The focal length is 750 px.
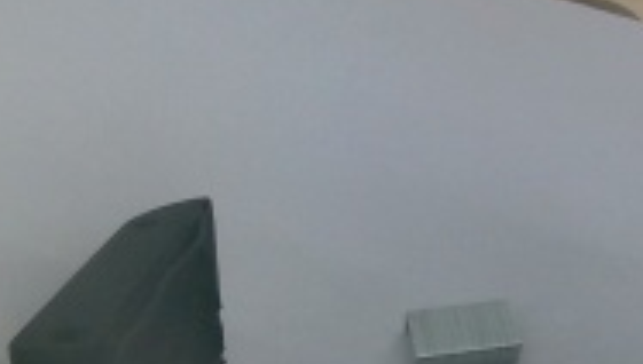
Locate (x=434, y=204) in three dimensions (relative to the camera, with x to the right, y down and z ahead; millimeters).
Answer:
(31, 6, 198)

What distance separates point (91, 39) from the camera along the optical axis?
254 mm

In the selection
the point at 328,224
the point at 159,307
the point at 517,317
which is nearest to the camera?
the point at 159,307

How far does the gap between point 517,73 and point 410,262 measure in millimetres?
86

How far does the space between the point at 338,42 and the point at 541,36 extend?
0.229 feet

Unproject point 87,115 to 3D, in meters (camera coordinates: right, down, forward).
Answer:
(-0.068, -0.020, 0.227)

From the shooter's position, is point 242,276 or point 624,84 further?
point 624,84

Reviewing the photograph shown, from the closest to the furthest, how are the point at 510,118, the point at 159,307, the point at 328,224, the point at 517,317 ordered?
the point at 159,307 → the point at 517,317 → the point at 328,224 → the point at 510,118

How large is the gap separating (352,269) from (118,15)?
0.446ft

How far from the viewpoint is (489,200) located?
0.650ft

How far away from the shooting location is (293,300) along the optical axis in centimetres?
17.8

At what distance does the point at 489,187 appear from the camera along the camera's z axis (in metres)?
0.202

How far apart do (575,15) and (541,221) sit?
0.336 feet

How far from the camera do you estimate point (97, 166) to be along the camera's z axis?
0.697ft

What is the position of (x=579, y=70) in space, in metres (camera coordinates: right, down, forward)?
(0.084, -0.037, 0.238)

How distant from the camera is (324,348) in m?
0.168

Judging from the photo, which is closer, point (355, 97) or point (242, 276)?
point (242, 276)

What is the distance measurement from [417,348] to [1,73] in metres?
0.161

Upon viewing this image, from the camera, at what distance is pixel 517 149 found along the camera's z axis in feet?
0.696

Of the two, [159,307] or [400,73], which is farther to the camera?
[400,73]

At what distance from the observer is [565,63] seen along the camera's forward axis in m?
0.241

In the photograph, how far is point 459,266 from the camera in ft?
0.600

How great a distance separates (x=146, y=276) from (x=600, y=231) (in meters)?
0.143
